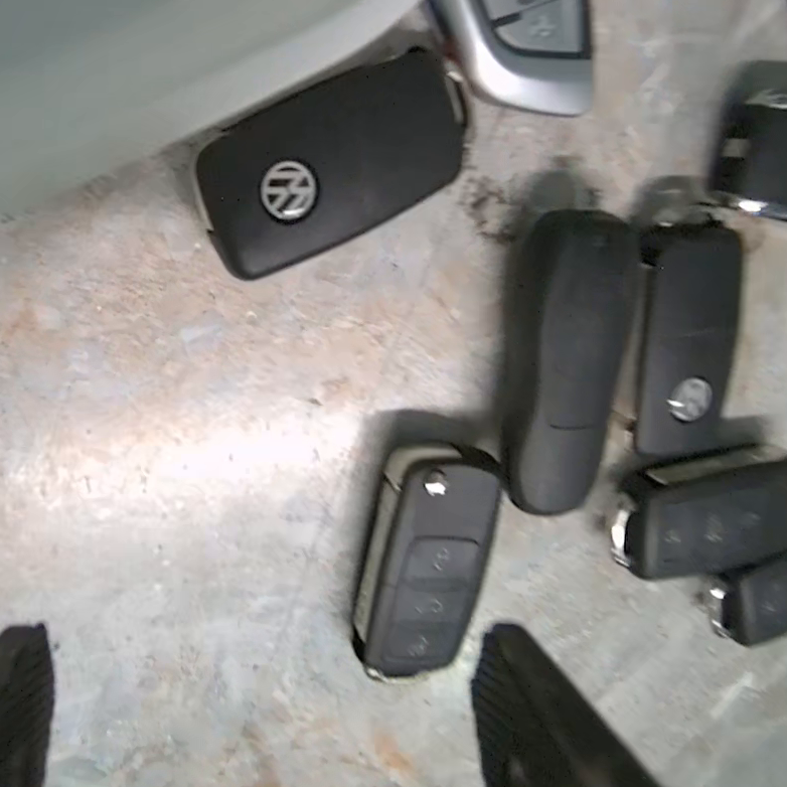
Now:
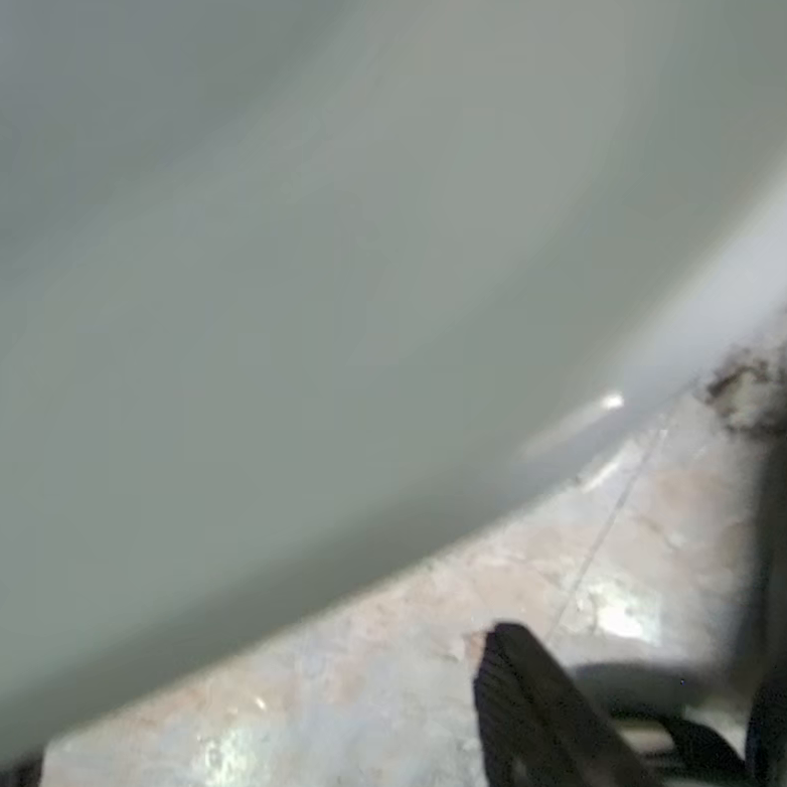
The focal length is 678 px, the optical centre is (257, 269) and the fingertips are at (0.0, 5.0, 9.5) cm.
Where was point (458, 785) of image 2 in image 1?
[318, 511]
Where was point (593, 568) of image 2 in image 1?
[405, 333]
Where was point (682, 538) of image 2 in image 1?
[459, 313]
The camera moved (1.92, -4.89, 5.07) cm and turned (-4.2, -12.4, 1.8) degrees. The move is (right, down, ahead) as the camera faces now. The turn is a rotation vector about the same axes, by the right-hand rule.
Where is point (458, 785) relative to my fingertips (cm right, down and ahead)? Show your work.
In image 1: (318, 511)
Lens distortion: small
Corrected for the turn = (318, 511) rotated by (4.2, 12.4, -1.8) degrees = (475, 461)
Shift in y = 461 − 785 = -324 px
Pixels from centre = 461 − 269 = 192 px
Depth = (focal length × move down − pixels from centre × move ahead) / shift = (678 × (-4.89) − 192 × 5.07) / (-324) = (-3315.42 − 973.44) / (-324) = -4288.86 / (-324) = 13.2 cm
Right of the camera ≈ 3.9 cm
Down from the camera ≈ 9.4 cm
From the fingertips = (right, down, depth) − fingertips = (3.9, 9.4, 13.2) − (0.0, 5.0, 9.5) = (3.9, 4.4, 3.7) cm
Between the fingers? no
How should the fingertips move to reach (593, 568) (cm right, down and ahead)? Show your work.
In image 1: (405, 333)
Lens distortion: small
Corrected for the turn = (405, 333) rotated by (4.2, 12.4, -1.8) degrees = (569, 278)
Shift in y = 278 − 568 = -290 px
Pixels from centre = 278 − 269 = 9 px
Depth = (focal length × move down − pixels from centre × move ahead) / shift = (678 × (-4.89) − 9 × 5.07) / (-290) = (-3315.42 − 45.63) / (-290) = -3361.05 / (-290) = 11.6 cm
Right of the camera ≈ 5.8 cm
Down from the camera ≈ 4.8 cm
From the fingertips = (right, down, depth) − fingertips = (5.8, 4.8, 11.6) − (0.0, 5.0, 9.5) = (5.8, -0.2, 2.1) cm
Between the fingers? no
